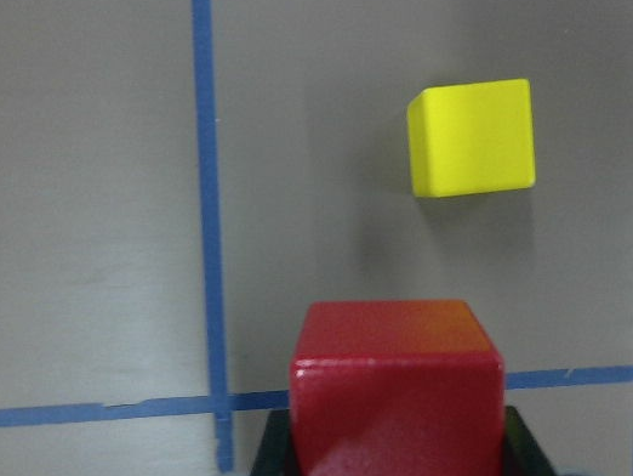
estimated depth of pixel column 400, row 250 (inches): 12
camera depth of pixel column 174, row 169 (inches): 12
pixel column 83, row 419 distance from viewpoint (inches): 12
pixel column 423, row 13 depth value (inches): 12
viewer distance to pixel column 121, row 39 (inches): 12
viewer distance to pixel column 539, row 1 (inches): 12
